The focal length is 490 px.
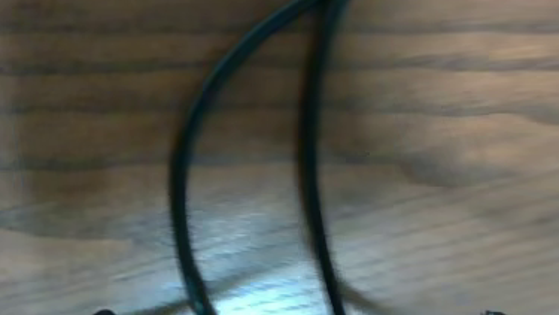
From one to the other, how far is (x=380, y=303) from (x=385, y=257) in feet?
0.05

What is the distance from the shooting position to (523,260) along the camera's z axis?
157mm

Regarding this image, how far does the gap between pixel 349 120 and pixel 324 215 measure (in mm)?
29

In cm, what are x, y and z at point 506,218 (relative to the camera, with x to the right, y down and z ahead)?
(7.4, 2.0, 15.4)

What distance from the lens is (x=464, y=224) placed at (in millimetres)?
151

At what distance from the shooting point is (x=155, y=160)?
0.433ft

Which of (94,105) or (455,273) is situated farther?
(455,273)

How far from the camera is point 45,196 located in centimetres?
12.8

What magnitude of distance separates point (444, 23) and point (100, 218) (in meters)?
0.11

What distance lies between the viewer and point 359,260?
146 mm

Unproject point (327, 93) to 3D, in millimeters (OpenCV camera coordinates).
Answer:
(14, -18, 139)

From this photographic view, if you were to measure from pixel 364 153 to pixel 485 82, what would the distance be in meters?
0.04

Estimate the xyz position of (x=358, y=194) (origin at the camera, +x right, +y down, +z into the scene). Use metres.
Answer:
(0.024, 0.011, 0.144)

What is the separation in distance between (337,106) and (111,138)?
0.06 meters

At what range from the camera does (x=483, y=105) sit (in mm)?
148

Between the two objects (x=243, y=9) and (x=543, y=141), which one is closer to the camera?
(x=243, y=9)

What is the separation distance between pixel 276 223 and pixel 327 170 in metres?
0.02

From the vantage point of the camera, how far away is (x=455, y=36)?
0.473ft

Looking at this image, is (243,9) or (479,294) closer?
(243,9)

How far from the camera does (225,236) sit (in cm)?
13.8

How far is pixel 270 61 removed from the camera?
5.32 inches
